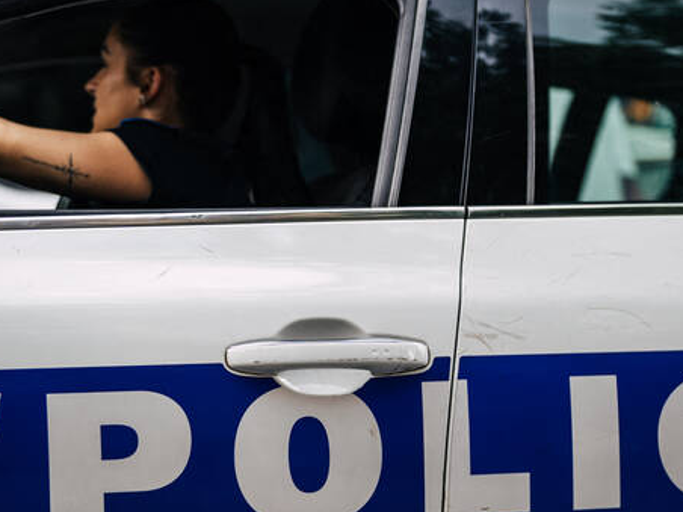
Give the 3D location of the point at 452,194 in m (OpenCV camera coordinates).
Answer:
(0.15, -0.09, 1.82)

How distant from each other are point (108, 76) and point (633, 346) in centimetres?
114

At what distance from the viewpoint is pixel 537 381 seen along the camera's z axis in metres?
1.71

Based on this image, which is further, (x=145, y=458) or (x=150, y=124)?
(x=150, y=124)

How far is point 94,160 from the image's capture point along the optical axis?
2.11 m

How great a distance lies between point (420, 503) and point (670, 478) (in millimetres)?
335

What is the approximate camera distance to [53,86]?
342cm

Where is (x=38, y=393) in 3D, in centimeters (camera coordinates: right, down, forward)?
(-38, 17, 166)

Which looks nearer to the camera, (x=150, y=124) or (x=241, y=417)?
(x=241, y=417)

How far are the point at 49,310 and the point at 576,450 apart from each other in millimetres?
709

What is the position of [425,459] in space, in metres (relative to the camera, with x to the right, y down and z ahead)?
(0.11, 0.26, 1.69)

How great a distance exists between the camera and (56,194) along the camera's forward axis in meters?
2.16

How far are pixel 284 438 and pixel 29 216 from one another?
46 centimetres

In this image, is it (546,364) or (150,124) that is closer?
(546,364)

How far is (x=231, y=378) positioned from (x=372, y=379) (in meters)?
0.18

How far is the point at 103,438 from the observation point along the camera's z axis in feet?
5.46

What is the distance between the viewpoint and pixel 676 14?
6.61 feet

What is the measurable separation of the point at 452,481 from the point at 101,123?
104 centimetres

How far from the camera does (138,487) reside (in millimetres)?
1661

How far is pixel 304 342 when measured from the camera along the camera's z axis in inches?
66.8

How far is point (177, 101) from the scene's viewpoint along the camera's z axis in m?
2.39
